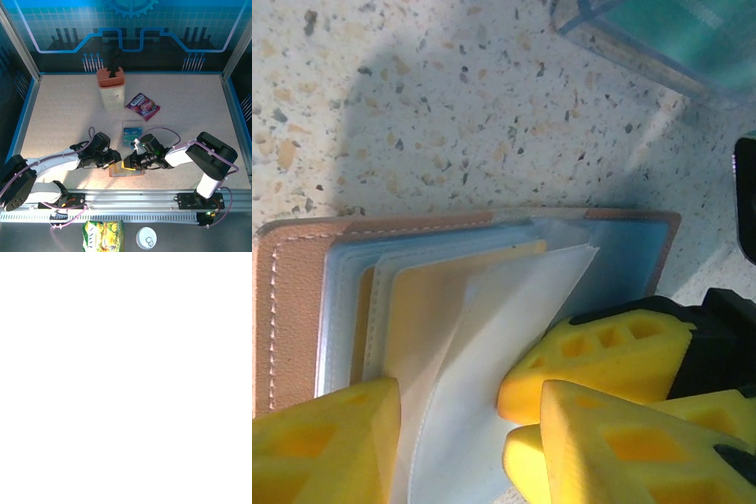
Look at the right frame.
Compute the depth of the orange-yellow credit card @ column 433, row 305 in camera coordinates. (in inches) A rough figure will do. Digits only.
4
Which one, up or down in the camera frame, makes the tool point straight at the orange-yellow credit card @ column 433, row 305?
up
